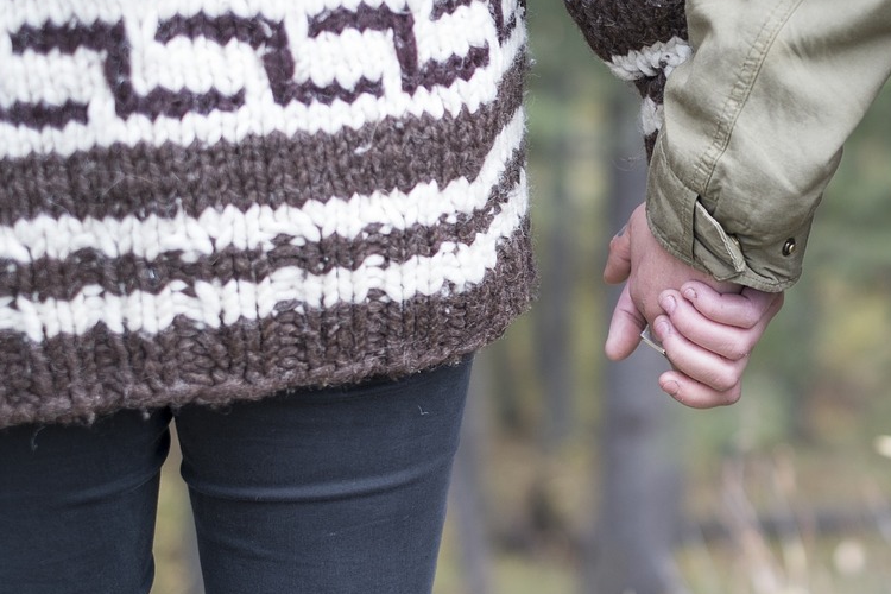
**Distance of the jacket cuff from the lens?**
135 cm

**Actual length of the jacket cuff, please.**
12 cm

